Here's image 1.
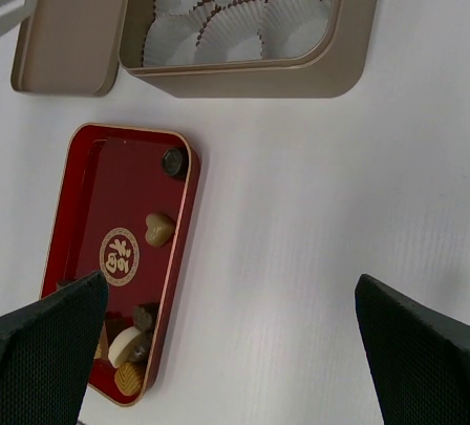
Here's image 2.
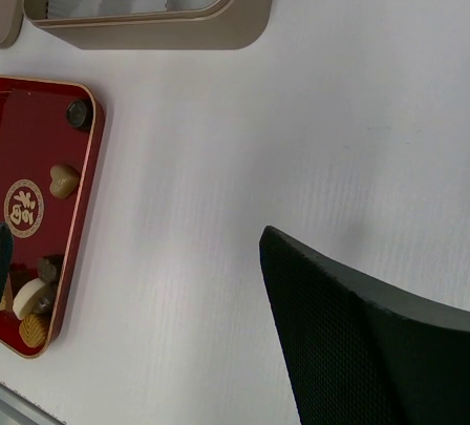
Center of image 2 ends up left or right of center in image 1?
right
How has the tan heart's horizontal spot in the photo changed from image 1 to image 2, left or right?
left
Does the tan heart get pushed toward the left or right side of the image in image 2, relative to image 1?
left
